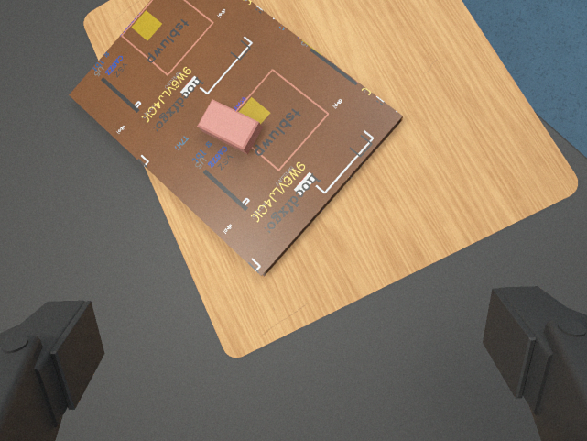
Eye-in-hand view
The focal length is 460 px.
Query: what depth is the book located at (x=252, y=79) at
Use millimetres.
Result: around 377 mm
Query: What distance separates the block located at (x=230, y=126) from the camera? Use millimetres.
Result: around 357 mm
Query: Looking at this photo, what's the depth of the spot at (x=407, y=341)? Use millimetres.
Result: around 336 mm
Query: What's the range from the camera to the spot at (x=363, y=49)? Use millimetres.
Result: around 376 mm
Query: what depth is the spot at (x=116, y=260) at
Use millimetres.
Result: around 384 mm
Query: what is distance of the spot at (x=146, y=293) to the camera
Use millimetres.
Result: around 375 mm
